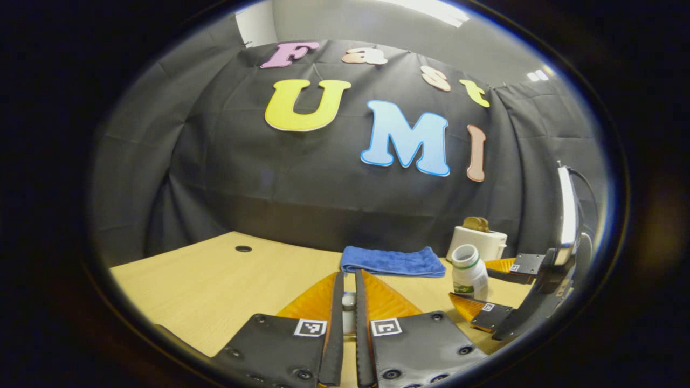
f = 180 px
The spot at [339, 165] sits sixty centimetres from the camera.
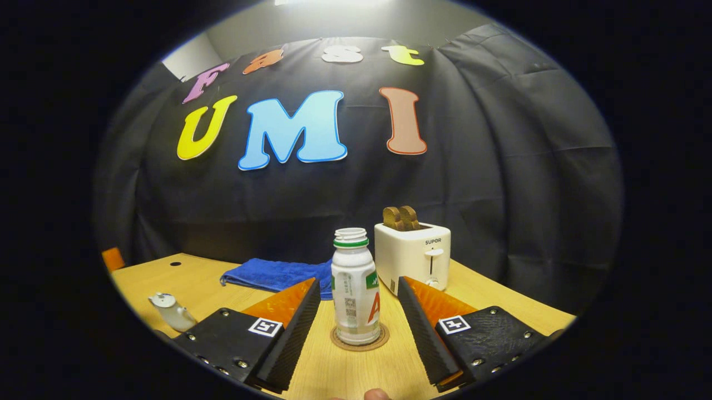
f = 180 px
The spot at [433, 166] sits fifty-seven centimetres from the camera.
